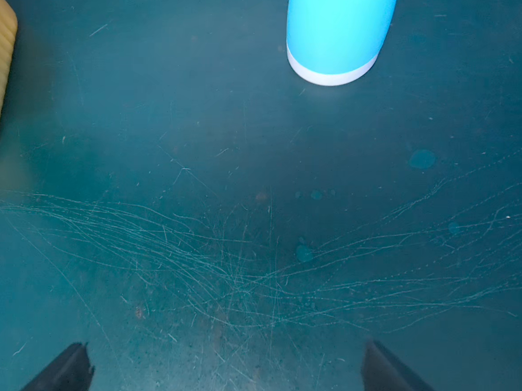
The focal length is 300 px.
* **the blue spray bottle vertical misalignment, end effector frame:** Up by 10.5 centimeters.
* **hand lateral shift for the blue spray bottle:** Right by 8.8 centimeters.
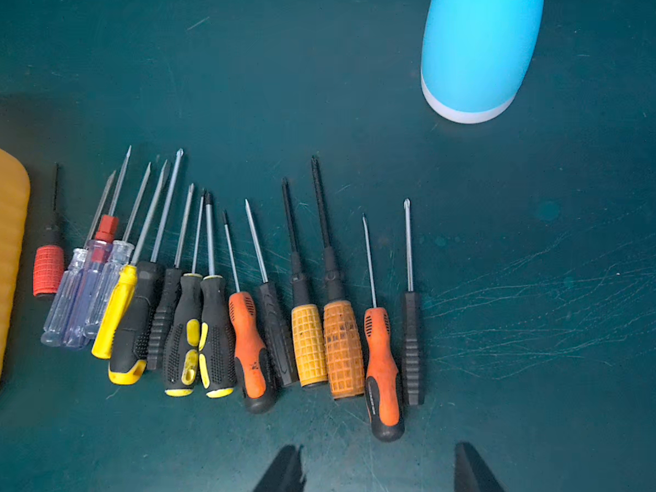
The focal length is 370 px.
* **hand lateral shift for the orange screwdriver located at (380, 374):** Right by 0.8 centimeters.
